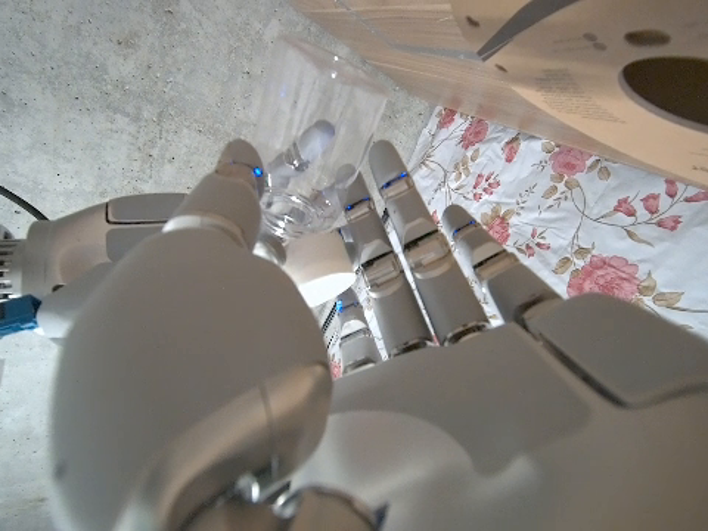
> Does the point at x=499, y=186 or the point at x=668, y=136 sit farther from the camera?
point at x=499, y=186
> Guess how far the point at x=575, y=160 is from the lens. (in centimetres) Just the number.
53.5
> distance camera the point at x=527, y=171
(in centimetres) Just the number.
59.8
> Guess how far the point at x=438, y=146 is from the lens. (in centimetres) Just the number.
76.5
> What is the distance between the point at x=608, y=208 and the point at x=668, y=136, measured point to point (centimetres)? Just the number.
39.7
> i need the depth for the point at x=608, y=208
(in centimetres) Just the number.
48.5
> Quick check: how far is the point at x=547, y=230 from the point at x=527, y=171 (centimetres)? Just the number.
11.3
